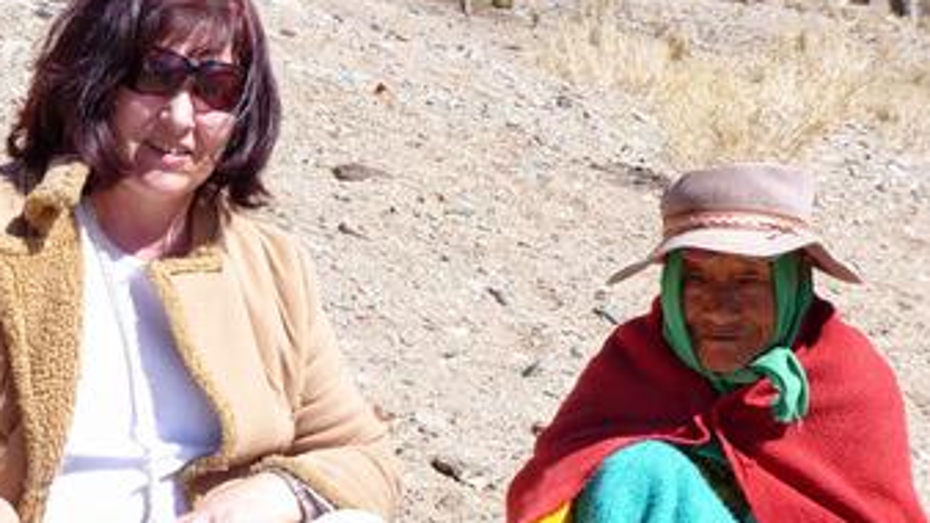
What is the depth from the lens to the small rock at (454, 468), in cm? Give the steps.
Edge pixels: (430, 459), (483, 477)
True size across the view ≈ 13.1 cm
Size in pixels = √((483 - 430)² + (477 - 459)²) = 56 px
Focal length ≈ 1920 px
Depth = focal length × true size / size in pixels = 1920 × 13.1 / 56 = 449.1 cm
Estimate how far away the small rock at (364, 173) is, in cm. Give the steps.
Edge pixels: (332, 173), (388, 173)
True size across the view ≈ 19.6 cm
Size in pixels = 388 - 332 = 56 px
Depth = focal length × true size / size in pixels = 1920 × 19.6 / 56 = 672.0 cm
